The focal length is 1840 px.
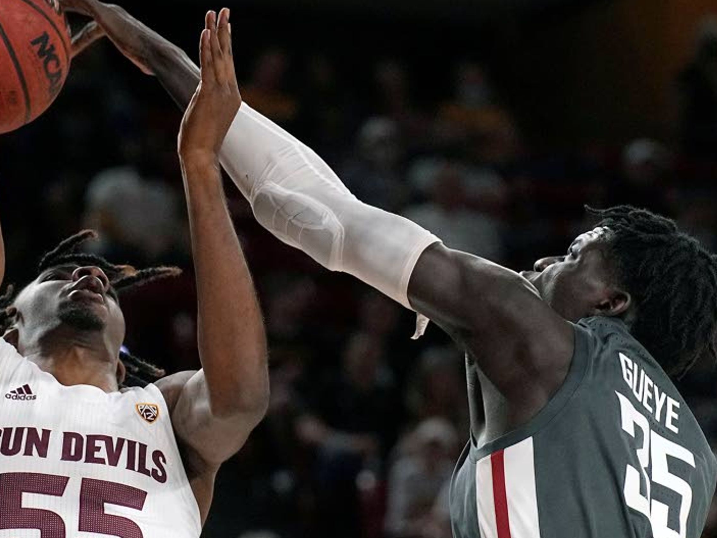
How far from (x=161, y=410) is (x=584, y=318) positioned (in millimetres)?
980

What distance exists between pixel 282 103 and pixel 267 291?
11.9ft

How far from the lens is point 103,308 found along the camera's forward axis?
4372 mm

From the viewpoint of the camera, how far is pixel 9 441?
402cm

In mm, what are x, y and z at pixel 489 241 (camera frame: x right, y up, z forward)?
(939, 194, 13335)

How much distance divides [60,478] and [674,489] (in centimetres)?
133

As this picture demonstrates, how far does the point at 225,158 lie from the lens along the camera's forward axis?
4.35 m

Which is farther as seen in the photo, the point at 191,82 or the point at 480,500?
the point at 191,82

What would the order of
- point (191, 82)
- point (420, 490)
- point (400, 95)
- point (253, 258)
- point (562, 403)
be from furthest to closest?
point (400, 95) > point (253, 258) > point (420, 490) > point (191, 82) > point (562, 403)

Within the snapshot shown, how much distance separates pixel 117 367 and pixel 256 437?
690cm

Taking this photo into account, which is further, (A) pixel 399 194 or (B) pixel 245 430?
(A) pixel 399 194

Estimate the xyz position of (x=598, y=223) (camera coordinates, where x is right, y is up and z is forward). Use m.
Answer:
(0.56, 0.11, 4.37)

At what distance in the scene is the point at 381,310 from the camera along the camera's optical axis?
12.2 metres

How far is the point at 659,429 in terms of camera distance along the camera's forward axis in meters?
4.01

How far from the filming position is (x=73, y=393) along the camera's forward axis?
13.7 ft

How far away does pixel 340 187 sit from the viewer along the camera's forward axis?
4.27 metres

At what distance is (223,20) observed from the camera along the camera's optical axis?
3.96 m

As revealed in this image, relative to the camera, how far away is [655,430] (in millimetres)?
4000

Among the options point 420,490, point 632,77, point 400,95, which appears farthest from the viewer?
point 632,77

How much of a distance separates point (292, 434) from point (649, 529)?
7.34 metres

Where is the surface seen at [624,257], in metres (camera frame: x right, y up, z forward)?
(0.60, 0.03, 4.20)

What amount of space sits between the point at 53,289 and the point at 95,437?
53 centimetres

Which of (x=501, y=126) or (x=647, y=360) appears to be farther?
(x=501, y=126)
